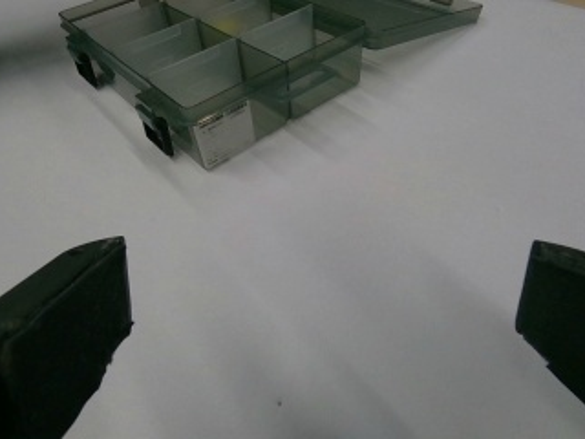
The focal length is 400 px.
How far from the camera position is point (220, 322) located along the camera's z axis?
0.164 m

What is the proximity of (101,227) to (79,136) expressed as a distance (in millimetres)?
92

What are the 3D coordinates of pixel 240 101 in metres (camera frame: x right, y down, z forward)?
(-0.027, -0.062, 0.207)

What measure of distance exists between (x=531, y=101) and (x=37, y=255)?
0.294 m

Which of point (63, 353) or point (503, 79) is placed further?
point (503, 79)

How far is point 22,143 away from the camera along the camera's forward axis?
0.855ft

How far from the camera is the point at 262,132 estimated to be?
0.236m

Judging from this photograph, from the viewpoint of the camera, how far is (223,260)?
18.4 cm

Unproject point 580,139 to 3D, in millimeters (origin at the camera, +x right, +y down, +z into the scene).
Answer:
(158, -44, 220)

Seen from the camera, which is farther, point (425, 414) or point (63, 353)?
point (425, 414)

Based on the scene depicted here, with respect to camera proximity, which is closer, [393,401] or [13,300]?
[13,300]

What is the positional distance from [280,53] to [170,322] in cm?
19.0

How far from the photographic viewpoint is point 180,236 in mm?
196

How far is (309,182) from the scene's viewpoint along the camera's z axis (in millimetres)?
214

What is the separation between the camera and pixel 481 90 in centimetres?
25.8

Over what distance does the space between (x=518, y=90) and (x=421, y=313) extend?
0.179 metres

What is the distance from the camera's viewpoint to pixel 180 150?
0.786 ft

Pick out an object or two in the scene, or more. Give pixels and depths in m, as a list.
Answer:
- pale label (222, 125): 0.209 m
